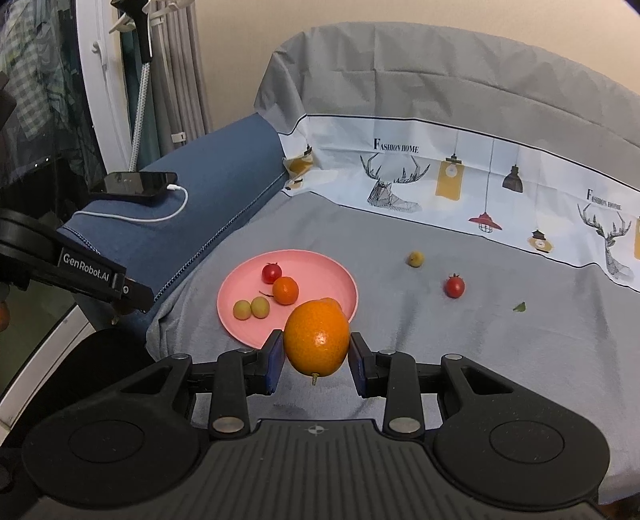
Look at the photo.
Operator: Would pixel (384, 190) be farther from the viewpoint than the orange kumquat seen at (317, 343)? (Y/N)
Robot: Y
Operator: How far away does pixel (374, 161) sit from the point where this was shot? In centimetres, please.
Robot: ~73.1 centimetres
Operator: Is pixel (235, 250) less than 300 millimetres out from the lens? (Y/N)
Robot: N
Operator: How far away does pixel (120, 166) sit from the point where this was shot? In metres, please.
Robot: ~0.975 metres
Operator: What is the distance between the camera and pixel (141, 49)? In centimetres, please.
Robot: ~56.8 centimetres
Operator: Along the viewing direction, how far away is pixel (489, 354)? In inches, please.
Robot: ~13.7 inches
